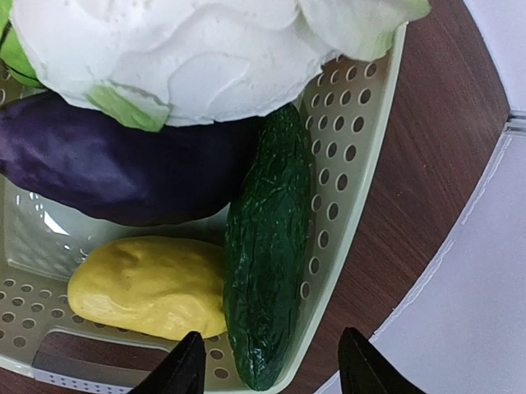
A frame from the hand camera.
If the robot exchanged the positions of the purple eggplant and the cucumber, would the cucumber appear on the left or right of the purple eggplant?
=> Left.
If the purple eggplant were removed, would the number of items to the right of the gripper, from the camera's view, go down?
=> No.
